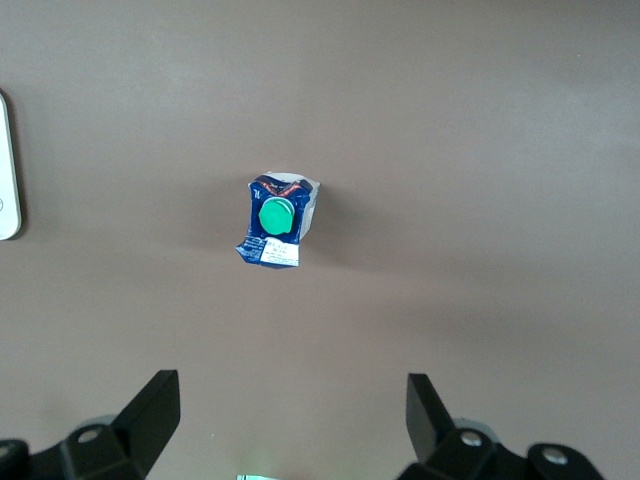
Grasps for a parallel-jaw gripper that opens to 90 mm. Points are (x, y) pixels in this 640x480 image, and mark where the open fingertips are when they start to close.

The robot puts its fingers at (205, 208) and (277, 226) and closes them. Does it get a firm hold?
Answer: No

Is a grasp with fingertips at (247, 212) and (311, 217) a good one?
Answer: Yes

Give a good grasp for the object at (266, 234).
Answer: [[242, 216], [313, 231]]

